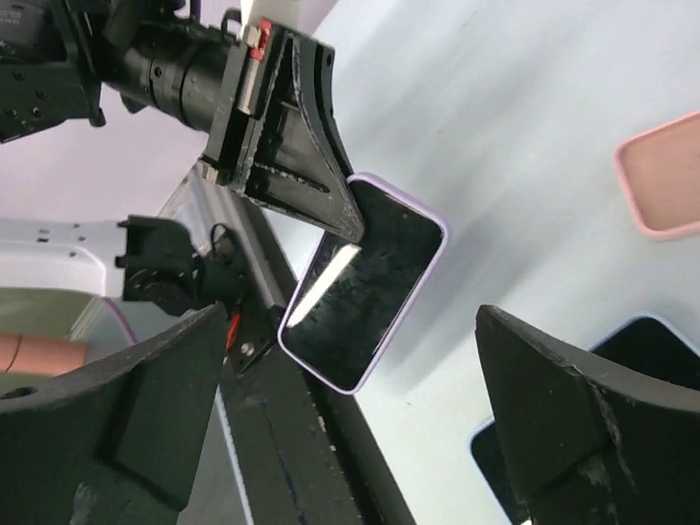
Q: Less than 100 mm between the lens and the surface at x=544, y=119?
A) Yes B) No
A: B)
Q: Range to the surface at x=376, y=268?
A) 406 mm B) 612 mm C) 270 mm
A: C)
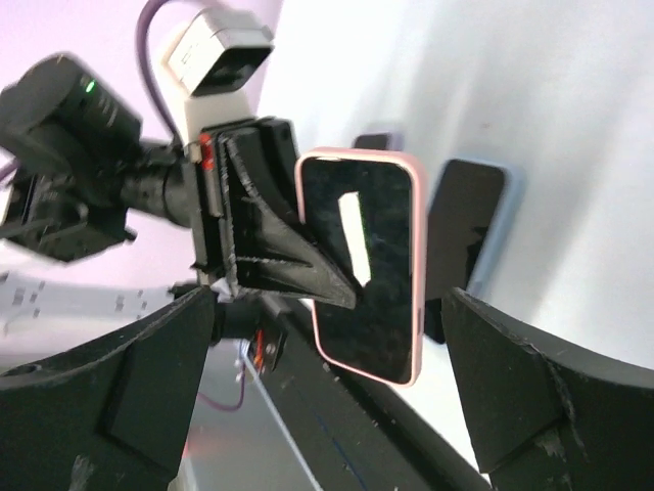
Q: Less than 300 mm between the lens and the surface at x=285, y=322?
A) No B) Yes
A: A)
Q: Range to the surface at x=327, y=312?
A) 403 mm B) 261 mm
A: B)
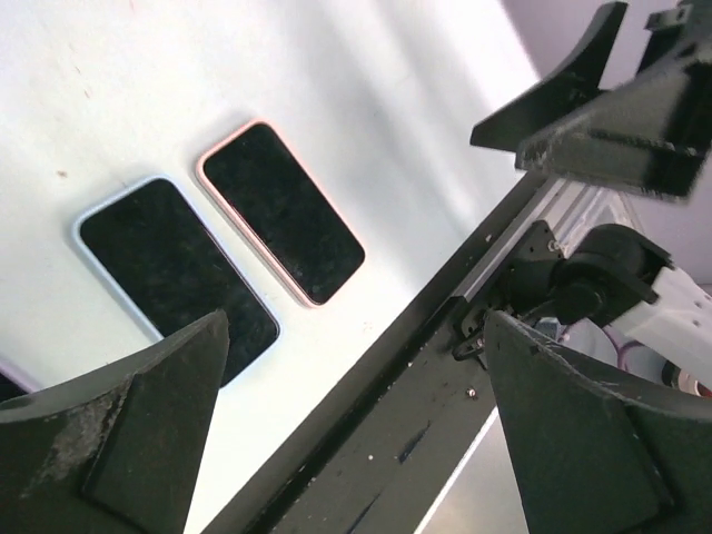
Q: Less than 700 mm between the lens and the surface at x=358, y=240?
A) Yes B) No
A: A)
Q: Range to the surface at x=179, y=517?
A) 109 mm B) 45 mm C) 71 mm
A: A)
